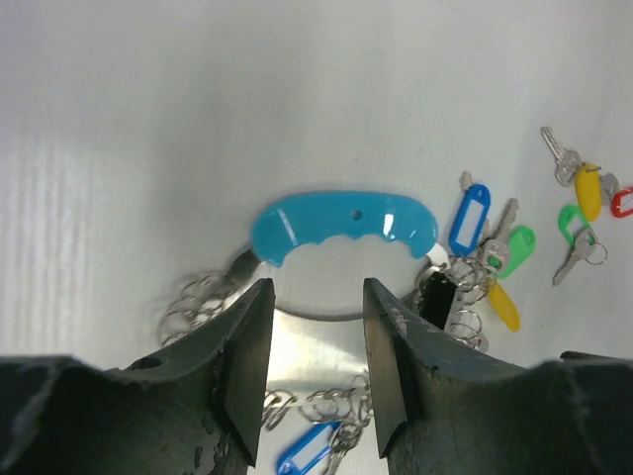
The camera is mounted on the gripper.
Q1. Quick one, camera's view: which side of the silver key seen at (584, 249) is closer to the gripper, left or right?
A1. left

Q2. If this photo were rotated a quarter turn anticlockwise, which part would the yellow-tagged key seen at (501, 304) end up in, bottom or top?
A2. top

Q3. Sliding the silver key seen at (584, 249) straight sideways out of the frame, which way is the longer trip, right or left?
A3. left

